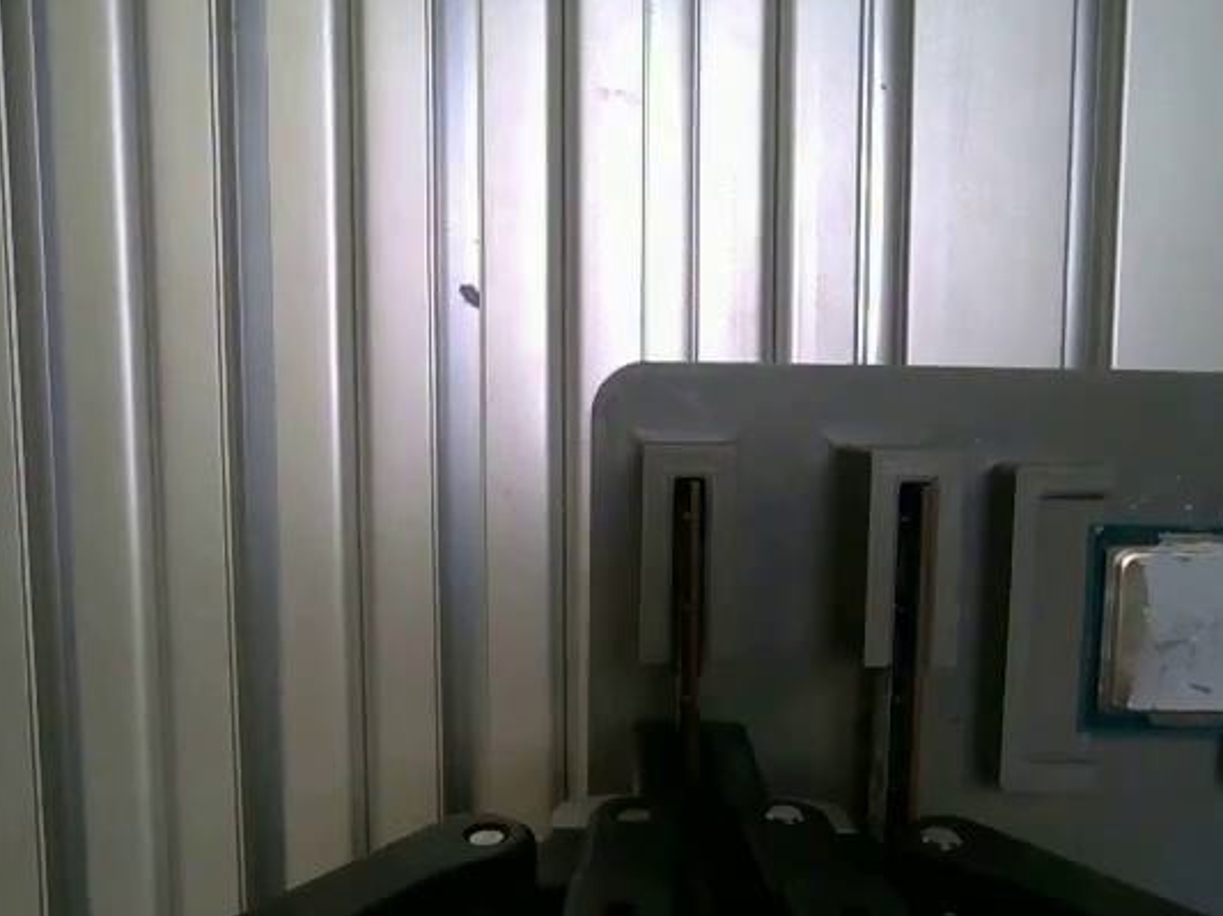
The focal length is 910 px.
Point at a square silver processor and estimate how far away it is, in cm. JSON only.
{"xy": [1194, 602], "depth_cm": 15.4}
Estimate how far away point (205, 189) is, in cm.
16.9
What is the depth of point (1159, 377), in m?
0.162
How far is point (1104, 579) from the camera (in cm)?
15.5
